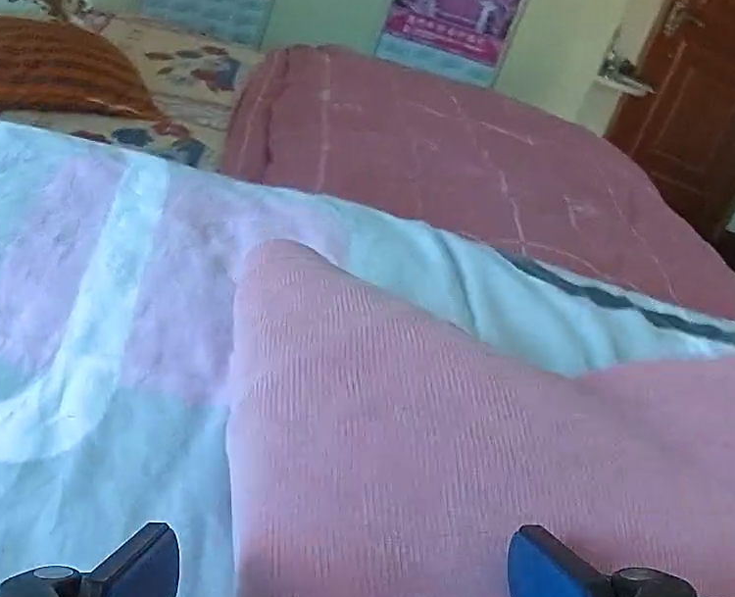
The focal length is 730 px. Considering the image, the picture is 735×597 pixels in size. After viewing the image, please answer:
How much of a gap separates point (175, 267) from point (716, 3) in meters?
3.106

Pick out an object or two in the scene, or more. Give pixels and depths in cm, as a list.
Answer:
- folded pink blanket [444, 144]: 132.3 cm
- pillows [23, 46]: 109.2 cm

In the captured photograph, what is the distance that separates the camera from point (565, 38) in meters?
2.333

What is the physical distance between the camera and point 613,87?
2749mm

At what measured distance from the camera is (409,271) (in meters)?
0.389

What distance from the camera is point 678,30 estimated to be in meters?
2.780

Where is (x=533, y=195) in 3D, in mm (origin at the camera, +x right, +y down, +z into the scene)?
(287, -180, 1254)

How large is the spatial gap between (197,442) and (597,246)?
1031mm

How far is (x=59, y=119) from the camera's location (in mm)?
1086

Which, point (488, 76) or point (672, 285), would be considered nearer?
point (672, 285)

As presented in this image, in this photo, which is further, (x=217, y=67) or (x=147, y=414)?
(x=217, y=67)

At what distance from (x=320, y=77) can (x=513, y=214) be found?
21.57 inches

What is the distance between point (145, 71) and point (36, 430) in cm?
134.1

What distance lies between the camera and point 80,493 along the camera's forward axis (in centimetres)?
21.2

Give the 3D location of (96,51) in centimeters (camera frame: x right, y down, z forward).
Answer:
(-46.7, -43.9, 118.3)

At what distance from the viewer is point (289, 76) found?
1497 mm

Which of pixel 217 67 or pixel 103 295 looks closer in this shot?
pixel 103 295

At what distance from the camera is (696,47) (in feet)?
9.279
